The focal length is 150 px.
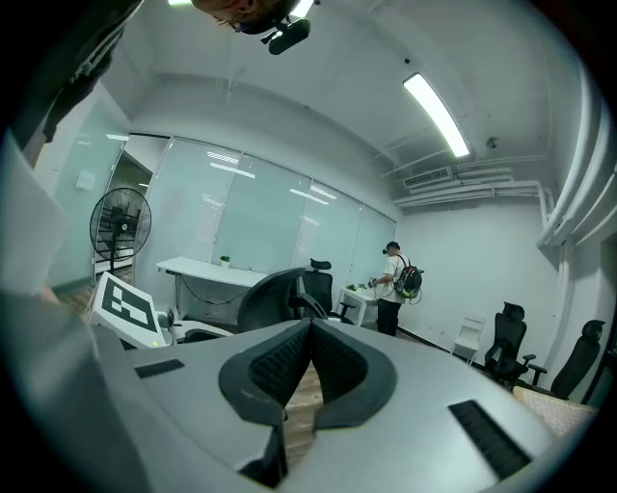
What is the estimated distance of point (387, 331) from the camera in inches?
77.91

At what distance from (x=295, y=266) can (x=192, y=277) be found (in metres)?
1.375

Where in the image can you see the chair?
(270, 298)

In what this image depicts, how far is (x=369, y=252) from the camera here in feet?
8.637

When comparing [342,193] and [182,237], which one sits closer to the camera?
[182,237]

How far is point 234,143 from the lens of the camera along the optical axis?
159.0 centimetres

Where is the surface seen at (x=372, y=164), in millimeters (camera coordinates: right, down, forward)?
(1206, -1596, 2470)

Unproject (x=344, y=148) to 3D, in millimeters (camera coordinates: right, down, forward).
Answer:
(598, -1698, 2211)

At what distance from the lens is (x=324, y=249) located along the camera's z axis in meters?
2.258

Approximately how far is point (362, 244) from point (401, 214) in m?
1.319

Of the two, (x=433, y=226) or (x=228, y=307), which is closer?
(x=228, y=307)

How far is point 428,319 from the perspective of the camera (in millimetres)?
2004

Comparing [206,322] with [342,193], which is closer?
[206,322]

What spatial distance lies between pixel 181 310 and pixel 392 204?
4037mm

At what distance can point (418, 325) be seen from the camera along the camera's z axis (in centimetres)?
212.0

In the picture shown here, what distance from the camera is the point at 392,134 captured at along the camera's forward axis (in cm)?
174.8

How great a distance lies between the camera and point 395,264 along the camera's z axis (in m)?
1.778

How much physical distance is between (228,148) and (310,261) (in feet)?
6.262
